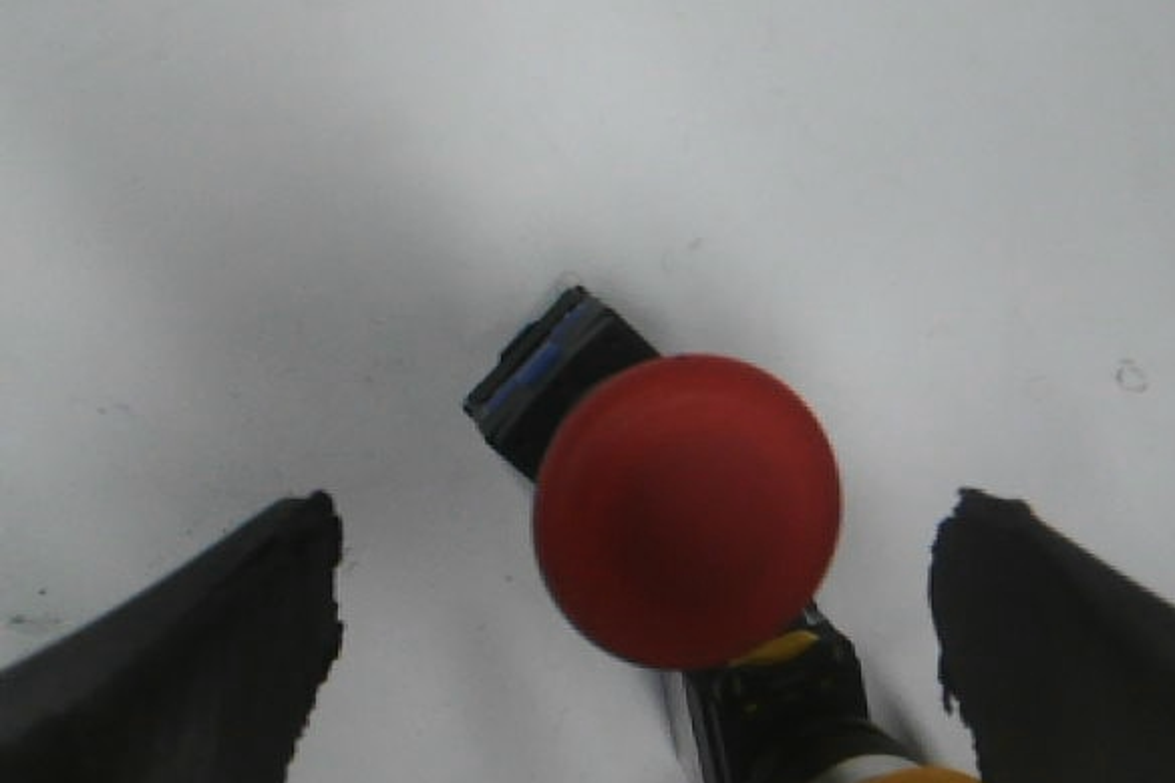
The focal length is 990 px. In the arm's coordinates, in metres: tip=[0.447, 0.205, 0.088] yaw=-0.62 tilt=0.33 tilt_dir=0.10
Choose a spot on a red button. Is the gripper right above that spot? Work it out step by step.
Red button: pixel (687, 508)
Where the gripper would land: (634, 611)
Offset right in the image: about 0.007 m
Offset up in the image: about 0.013 m
Image right, in the arm's axes = (cos(yaw), sin(yaw)) = (cos(-0.62), sin(-0.62)) = (0.814, -0.581)
Image up, in the arm's axes = (-sin(yaw), cos(yaw)) = (0.581, 0.814)
Move = offset right * image right + offset up * image up = 0.007 * (0.814, -0.581) + 0.013 * (0.581, 0.814) = (0.013, 0.007) m
Goal = tip + move = (0.447, 0.205) + (0.013, 0.007) = (0.460, 0.212) m
Distance to move = sqrt(0.013^2 + 0.007^2) = 0.015 m
Lined up (within 0.02 m)? 0.015 < 0.02, so yes
